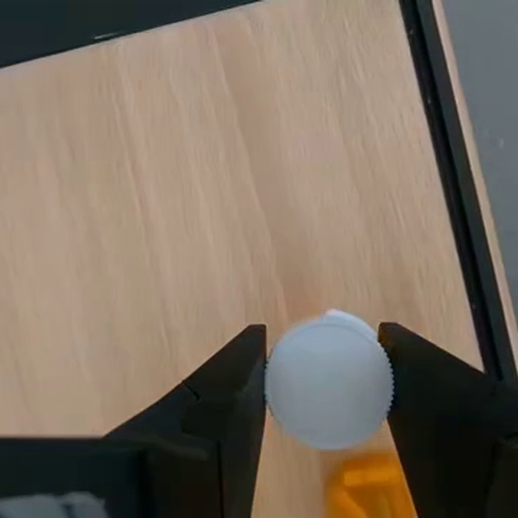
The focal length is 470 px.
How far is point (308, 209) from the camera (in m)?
0.170
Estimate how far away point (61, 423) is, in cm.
17.6
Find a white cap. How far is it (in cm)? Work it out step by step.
Position in the image: (328, 367)
Edge pixels: (300, 324), (357, 444)
Size in pixels = √((357 - 300)² + (444 - 324)²) = 133 px
Real size ≈ 2.6 cm
Depth = focal length × real size / size in pixels = 470 × 2.6 / 133 = 9.2 cm
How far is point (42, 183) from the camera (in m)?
0.176
